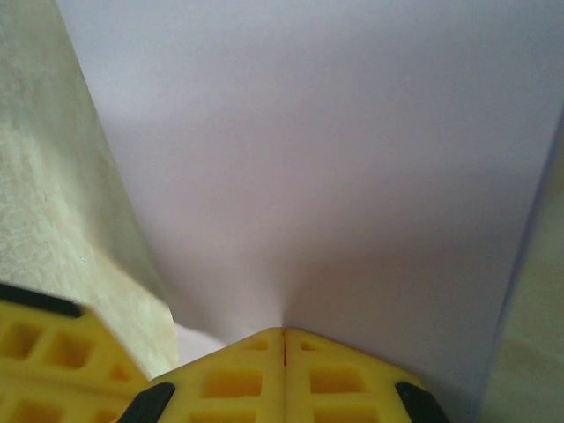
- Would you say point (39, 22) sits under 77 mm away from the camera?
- no
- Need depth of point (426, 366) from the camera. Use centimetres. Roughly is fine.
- about 7 cm
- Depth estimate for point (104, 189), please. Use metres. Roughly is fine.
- about 0.15 m
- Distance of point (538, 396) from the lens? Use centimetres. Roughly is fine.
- about 6 cm
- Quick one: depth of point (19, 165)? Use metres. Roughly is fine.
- about 0.25 m
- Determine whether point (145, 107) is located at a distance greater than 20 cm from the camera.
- no
